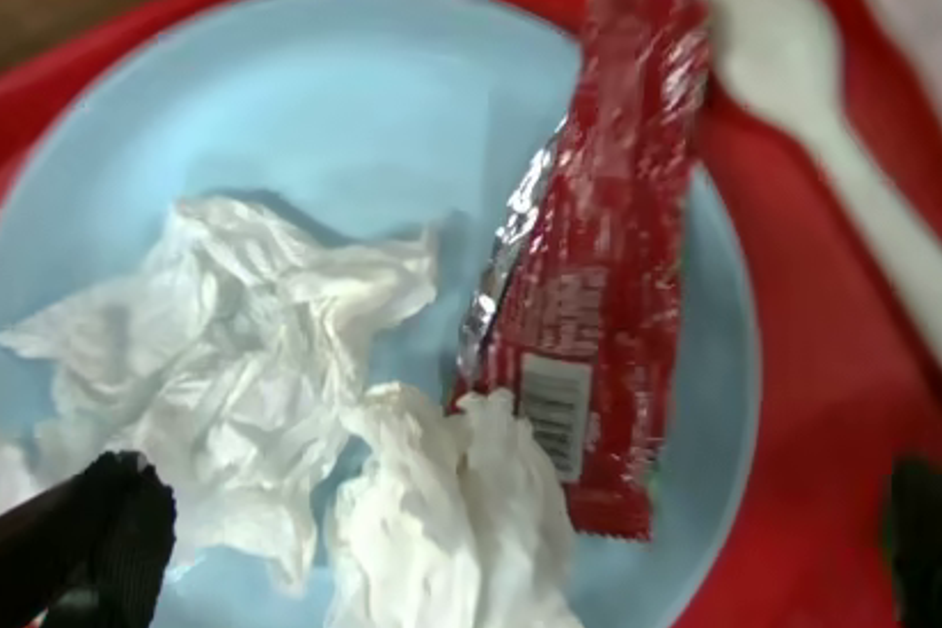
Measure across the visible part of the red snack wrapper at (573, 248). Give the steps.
Physical size ≈ 4.3 cm
Opposite edges: (497, 238), (679, 264)
Size in the image = sqrt((679 - 497)^2 + (264 - 238)^2) = 184 px
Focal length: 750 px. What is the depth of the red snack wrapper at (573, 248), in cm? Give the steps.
Distance = focal length * physical size / size in the image = 750 * 4.3 / 184 = 17.5 cm
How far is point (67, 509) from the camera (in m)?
0.076
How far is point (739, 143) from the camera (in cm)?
20.2
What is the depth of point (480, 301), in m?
0.179
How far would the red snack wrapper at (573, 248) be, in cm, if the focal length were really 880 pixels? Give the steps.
Distance = focal length * physical size / size in the image = 880 * 4.3 / 184 = 20.6 cm
